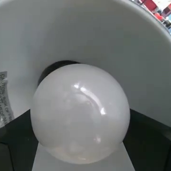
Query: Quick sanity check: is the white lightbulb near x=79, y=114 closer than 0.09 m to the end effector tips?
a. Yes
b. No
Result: a. Yes
